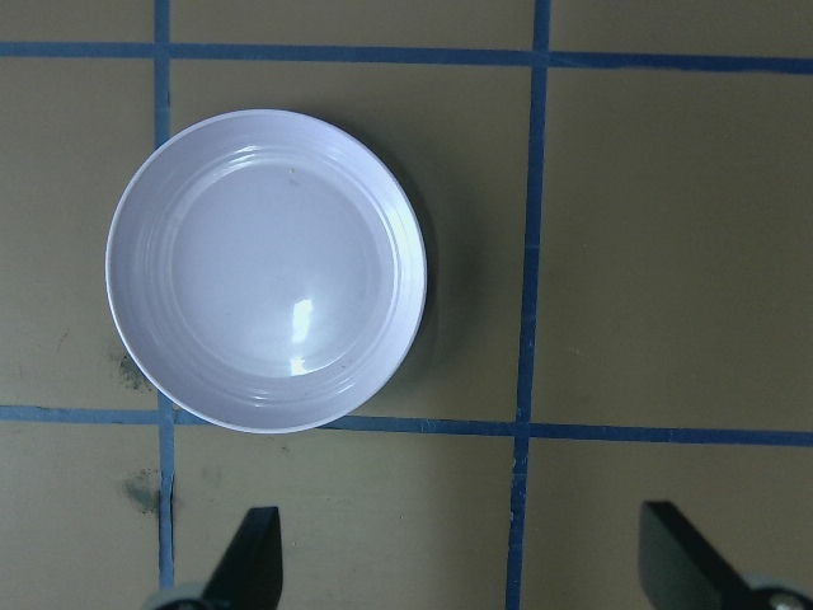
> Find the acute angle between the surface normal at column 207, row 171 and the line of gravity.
about 30°
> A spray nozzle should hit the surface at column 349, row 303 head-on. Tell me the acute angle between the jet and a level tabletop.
about 89°
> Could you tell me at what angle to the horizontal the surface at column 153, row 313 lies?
about 33°
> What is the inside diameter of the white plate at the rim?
about 191mm
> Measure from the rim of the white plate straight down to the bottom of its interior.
about 22mm
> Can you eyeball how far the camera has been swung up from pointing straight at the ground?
about 6°
